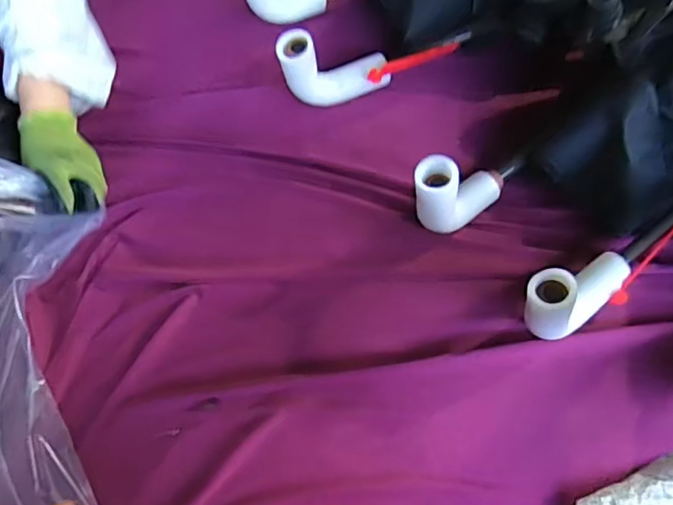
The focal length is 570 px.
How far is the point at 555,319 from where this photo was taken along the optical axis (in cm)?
66.7

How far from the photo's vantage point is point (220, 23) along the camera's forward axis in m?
0.950

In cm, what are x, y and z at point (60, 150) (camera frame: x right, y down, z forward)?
(-34.9, -13.0, 69.6)

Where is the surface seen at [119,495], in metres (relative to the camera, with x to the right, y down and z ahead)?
(-0.252, 0.283, 0.640)

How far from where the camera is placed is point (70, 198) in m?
0.685

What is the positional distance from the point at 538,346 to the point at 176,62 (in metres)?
0.711

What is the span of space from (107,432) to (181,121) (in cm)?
47.7

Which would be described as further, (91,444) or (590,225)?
(590,225)

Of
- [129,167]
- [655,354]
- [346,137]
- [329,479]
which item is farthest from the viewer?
[346,137]

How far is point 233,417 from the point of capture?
0.690 metres

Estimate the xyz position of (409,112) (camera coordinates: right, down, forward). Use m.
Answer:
(0.119, -0.231, 0.945)

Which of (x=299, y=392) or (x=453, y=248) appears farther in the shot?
(x=453, y=248)

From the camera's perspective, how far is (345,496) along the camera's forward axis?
2.129ft

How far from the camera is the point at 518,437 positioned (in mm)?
675

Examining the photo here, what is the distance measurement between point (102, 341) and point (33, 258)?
0.145m

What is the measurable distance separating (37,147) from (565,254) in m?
0.711

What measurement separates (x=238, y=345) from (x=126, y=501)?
9.12 inches

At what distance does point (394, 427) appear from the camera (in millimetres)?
674

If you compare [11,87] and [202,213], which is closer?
[11,87]

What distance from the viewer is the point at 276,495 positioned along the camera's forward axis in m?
0.653

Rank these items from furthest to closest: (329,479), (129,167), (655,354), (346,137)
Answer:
1. (346,137)
2. (129,167)
3. (655,354)
4. (329,479)

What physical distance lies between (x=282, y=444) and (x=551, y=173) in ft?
1.674

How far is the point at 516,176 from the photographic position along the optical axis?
83.5 cm
